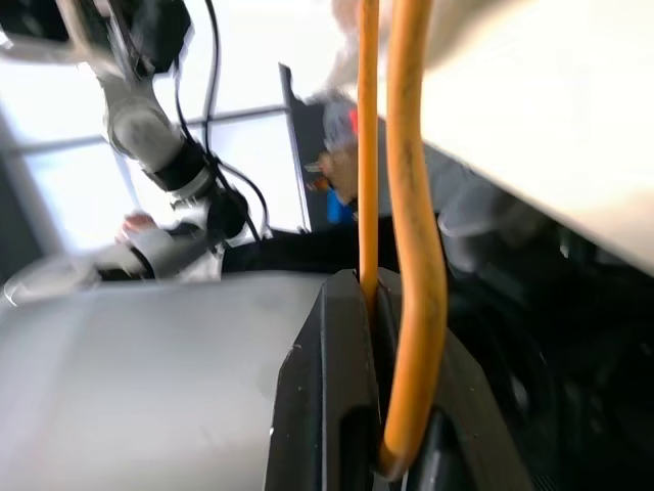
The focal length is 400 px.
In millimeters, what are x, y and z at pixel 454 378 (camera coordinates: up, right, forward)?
(-21, 20, 61)

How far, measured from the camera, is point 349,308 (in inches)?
2.81

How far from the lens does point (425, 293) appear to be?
0.176ft

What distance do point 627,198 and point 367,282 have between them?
8.2cm

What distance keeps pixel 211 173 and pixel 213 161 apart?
15mm

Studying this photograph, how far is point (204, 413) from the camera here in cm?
21.6

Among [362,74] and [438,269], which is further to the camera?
[362,74]

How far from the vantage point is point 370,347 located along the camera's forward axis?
0.07 metres

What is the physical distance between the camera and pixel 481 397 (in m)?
0.06

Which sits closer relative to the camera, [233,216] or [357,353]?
[357,353]

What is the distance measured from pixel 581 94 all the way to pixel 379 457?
0.10m

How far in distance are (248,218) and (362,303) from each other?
372 millimetres

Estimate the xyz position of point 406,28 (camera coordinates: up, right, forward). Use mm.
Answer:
(29, 11, 53)

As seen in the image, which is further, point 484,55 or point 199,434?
point 199,434

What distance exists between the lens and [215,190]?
0.41 meters

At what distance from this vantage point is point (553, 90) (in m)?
0.10

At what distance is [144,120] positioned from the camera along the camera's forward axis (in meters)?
0.36
